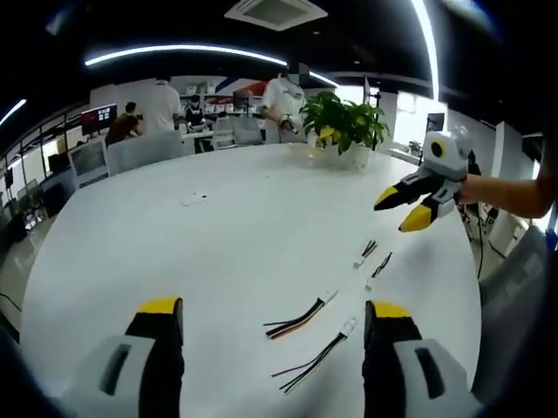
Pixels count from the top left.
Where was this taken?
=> in an open-plan office
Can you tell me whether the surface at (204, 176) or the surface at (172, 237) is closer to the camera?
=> the surface at (172, 237)
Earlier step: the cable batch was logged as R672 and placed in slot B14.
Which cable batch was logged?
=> R672
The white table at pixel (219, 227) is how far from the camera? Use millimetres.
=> 296 mm
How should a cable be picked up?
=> gently, by its white connector
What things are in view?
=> cables, potted plant, grippers, table, chairs, people
